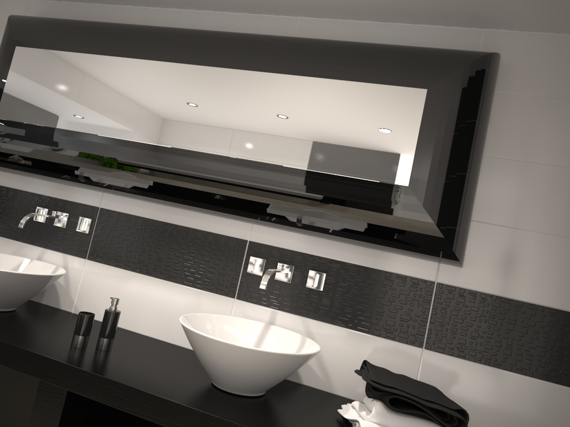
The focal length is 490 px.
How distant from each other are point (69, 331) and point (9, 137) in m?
1.07

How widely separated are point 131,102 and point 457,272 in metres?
1.65

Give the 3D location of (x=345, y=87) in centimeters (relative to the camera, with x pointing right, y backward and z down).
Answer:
(25, -203, -45)

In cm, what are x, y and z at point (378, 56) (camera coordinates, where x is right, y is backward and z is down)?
(38, -203, -58)

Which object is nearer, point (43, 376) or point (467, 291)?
point (43, 376)

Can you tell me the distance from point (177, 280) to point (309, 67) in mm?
1179

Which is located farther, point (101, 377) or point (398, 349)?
point (398, 349)

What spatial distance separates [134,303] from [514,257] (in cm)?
175

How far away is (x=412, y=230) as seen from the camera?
1903 millimetres

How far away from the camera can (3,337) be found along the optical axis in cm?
188

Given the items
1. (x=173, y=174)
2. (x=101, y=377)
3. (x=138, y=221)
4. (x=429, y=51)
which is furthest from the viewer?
(x=138, y=221)

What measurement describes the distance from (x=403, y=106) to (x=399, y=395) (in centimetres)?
108

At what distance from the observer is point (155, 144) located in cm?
225

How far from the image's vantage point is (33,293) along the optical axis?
7.47ft

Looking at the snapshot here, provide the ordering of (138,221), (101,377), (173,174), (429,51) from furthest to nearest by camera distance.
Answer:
(138,221)
(173,174)
(429,51)
(101,377)

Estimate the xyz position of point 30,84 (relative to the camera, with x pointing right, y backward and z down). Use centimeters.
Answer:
(-130, -251, -58)

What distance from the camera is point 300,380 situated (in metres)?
2.15

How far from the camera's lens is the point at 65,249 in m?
2.61

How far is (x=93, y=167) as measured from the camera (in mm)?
2369

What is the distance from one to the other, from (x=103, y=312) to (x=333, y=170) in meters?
1.40

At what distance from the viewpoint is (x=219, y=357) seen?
5.59 feet

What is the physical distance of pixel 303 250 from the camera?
88.1 inches
